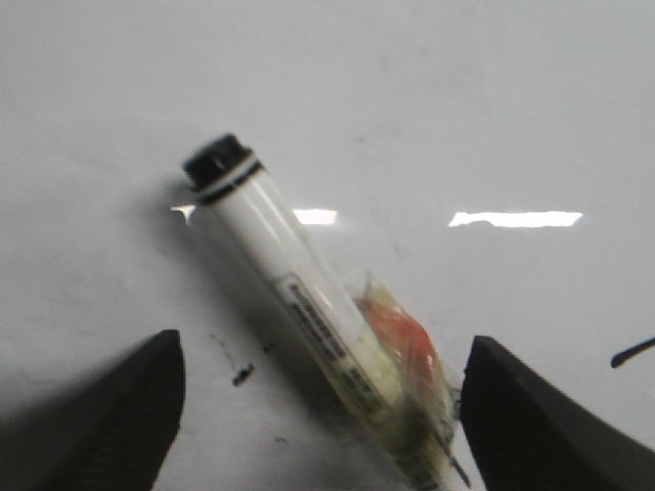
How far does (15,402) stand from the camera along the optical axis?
4.57 inches

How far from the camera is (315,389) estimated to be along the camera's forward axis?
14.0 centimetres

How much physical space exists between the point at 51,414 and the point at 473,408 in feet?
0.264

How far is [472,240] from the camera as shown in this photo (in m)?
0.151

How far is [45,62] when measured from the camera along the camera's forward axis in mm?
109

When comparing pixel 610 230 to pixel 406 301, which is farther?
pixel 610 230

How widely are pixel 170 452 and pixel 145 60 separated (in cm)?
9.6

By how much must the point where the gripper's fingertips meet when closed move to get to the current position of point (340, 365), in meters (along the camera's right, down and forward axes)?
(0.003, 0.000, 0.003)

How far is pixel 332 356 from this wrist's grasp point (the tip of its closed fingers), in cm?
0.3

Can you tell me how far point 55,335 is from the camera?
117 mm

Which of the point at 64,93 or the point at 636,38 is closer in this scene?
the point at 64,93

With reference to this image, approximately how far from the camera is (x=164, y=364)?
0.315ft

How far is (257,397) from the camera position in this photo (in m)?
0.135

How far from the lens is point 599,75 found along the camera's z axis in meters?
0.157

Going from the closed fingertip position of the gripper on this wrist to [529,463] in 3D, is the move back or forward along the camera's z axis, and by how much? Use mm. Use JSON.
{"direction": "back", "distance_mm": 31}

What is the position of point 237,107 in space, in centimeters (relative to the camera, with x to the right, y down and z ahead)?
(-2.2, -2.9, 12.3)

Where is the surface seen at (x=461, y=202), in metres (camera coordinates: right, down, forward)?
(0.039, -0.007, 0.148)

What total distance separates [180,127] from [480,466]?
0.327 feet

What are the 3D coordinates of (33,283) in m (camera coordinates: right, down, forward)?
(-0.066, 0.013, 0.114)

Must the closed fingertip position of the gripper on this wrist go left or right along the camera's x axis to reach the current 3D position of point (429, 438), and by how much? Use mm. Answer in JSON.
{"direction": "right", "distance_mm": 26}

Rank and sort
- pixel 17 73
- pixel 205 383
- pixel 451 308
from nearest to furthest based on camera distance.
1. pixel 17 73
2. pixel 205 383
3. pixel 451 308

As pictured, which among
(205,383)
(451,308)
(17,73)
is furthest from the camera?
(451,308)

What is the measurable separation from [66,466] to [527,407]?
0.230 feet

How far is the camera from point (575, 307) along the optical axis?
0.168 m

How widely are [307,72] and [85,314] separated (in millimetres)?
79

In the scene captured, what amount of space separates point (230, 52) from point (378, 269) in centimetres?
6.9

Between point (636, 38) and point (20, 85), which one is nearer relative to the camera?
point (20, 85)
